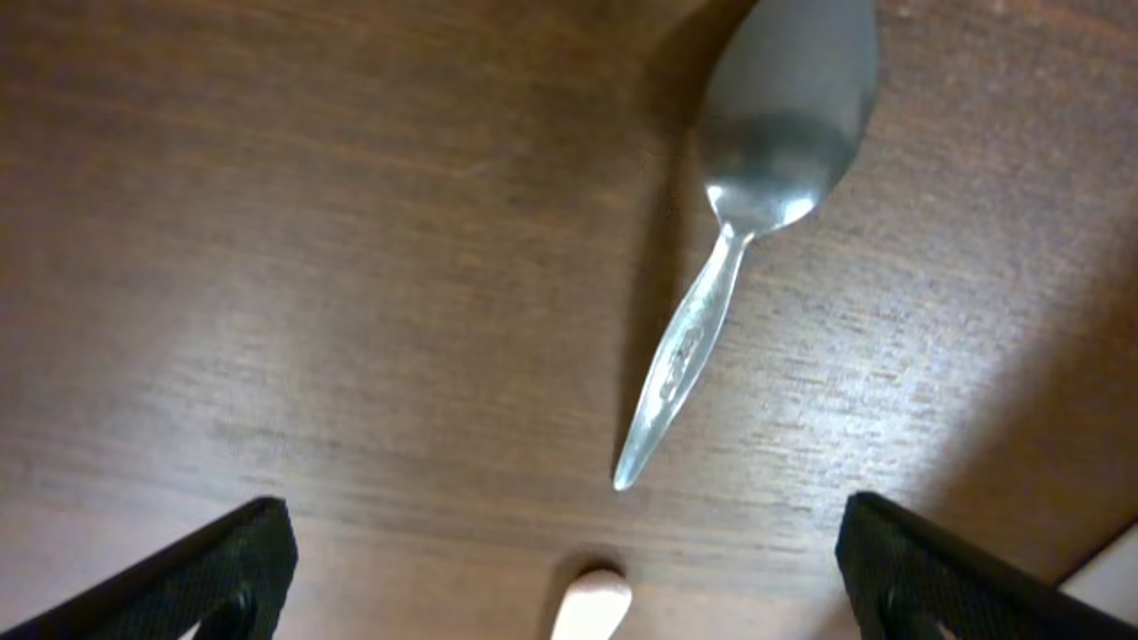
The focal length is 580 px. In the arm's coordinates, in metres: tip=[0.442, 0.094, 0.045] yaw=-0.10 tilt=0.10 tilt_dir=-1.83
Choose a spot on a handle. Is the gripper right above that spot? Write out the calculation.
Handle: pixel (697, 320)
Spot straight below the gripper: (571, 344)
Offset right in the image ~ 0.028 m
Offset up in the image ~ 0.015 m
Image right, in the arm's axes = (cos(yaw), sin(yaw)) = (cos(-0.10), sin(-0.10)) = (0.995, -0.100)
Image up, in the arm's axes = (-sin(yaw), cos(yaw)) = (0.100, 0.995)
Move = offset right * image right + offset up * image up = 0.028 * (0.995, -0.100) + 0.015 * (0.100, 0.995) = (0.029, 0.012) m
New position = tip + move = (0.442, 0.094) + (0.029, 0.012) = (0.471, 0.106) m
Distance to move = sqrt(0.029**2 + 0.012**2) = 0.031 m
Lined up (within 0.02 m)? 0.031 >= 0.02, so no
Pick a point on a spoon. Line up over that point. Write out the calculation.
Spoon: pixel (788, 100)
Spot straight below the gripper: (571, 344)
Offset right in the image ~ 0.036 m
Offset up in the image ~ 0.060 m
Image right, in the arm's axes = (cos(yaw), sin(yaw)) = (cos(-0.10), sin(-0.10)) = (0.995, -0.100)
Image up, in the arm's axes = (-sin(yaw), cos(yaw)) = (0.100, 0.995)
Move = offset right * image right + offset up * image up = 0.036 * (0.995, -0.100) + 0.060 * (0.100, 0.995) = (0.042, 0.056) m
New position = tip + move = (0.442, 0.094) + (0.042, 0.056) = (0.484, 0.150) m
Distance to move = sqrt(0.042**2 + 0.056**2) = 0.070 m
Lined up before moving (within 0.02 m)? 0.070 >= 0.02, so no
